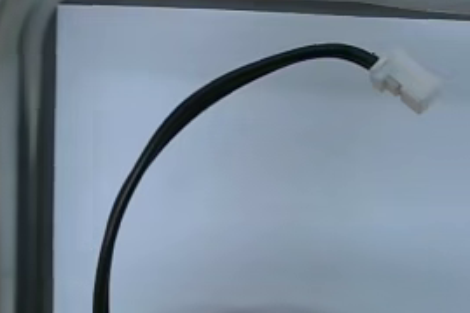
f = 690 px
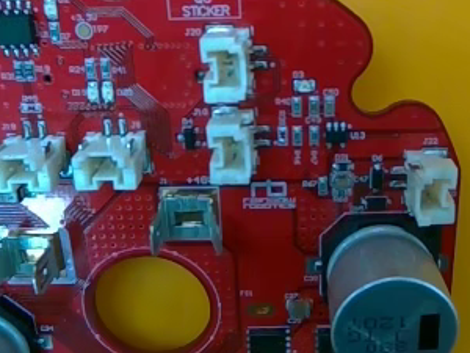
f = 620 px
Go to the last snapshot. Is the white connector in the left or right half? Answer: right
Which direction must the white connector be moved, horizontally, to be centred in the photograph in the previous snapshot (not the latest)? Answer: left
